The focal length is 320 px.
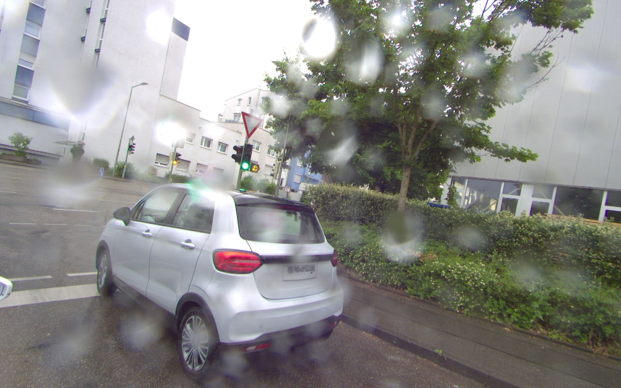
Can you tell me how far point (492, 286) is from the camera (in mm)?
5268

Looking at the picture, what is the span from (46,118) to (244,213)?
124 feet

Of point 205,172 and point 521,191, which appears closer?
point 521,191

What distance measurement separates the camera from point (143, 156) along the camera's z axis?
3339 centimetres

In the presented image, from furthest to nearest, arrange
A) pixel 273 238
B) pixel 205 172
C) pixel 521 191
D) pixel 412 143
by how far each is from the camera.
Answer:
pixel 205 172 > pixel 521 191 > pixel 412 143 > pixel 273 238

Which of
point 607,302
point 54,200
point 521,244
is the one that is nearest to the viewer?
point 607,302

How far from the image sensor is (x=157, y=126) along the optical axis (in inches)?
1359

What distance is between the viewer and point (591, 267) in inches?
231

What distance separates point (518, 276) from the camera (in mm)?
5716

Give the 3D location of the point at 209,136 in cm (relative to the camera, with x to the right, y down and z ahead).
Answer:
(-1290, -799, 4026)

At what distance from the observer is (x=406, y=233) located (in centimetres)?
880

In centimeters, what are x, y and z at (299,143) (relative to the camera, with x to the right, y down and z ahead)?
(-65, -289, 1614)

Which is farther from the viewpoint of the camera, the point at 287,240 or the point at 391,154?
the point at 391,154

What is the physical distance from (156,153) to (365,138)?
32.2 m

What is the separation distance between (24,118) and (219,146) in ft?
62.7

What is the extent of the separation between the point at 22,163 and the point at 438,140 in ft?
108

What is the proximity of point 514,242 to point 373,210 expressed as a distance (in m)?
3.70

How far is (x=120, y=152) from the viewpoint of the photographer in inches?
1239

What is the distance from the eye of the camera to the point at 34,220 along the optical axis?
8.70 m

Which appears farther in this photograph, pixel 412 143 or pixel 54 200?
pixel 54 200

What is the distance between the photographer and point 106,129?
98.9 ft

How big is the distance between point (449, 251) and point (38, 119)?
3769cm

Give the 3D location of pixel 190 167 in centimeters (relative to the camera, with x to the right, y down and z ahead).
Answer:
(-1478, -414, 3872)
